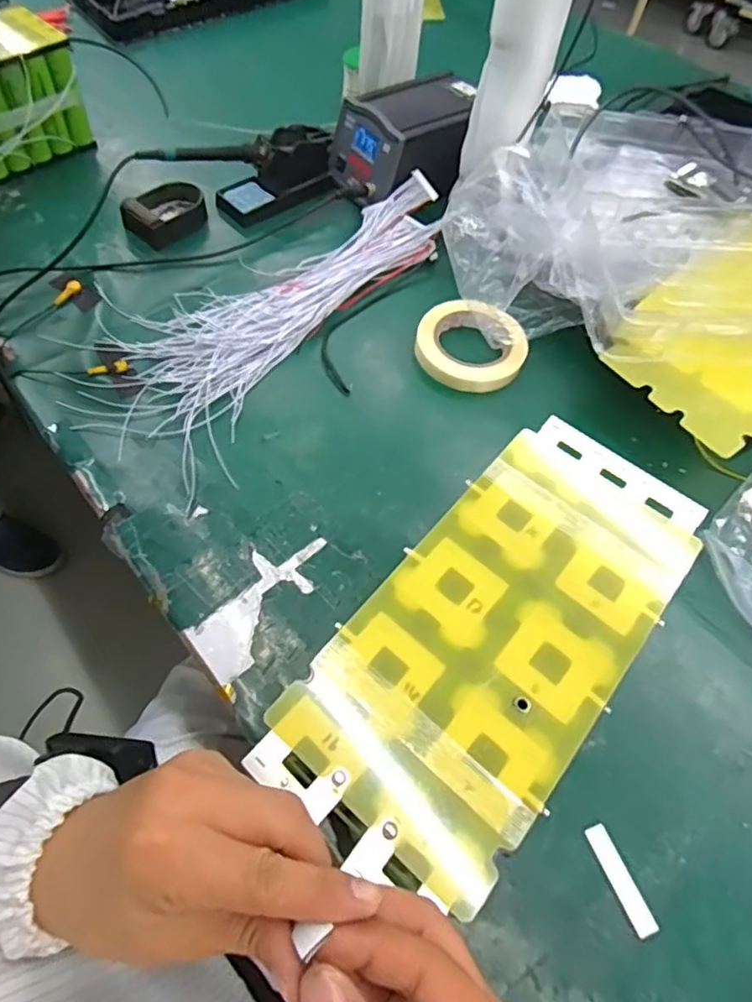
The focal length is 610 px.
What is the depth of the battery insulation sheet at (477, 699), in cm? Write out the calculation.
Edges: (612, 453), (359, 842)
Physical size ≈ 28.2 cm
Size in pixels = √((612 − 359)² + (842 − 453)²) = 464 px
Distance = focal length × physical size / size in pixels = 610 × 28.2 / 464 = 37.1 cm
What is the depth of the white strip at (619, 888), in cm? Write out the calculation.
Edges: (590, 826), (650, 937)
Physical size ≈ 8.6 cm
Size in pixels = √((650 − 590)² + (937 − 826)²) = 126 px
Distance = focal length × physical size / size in pixels = 610 × 8.6 / 126 = 41.6 cm
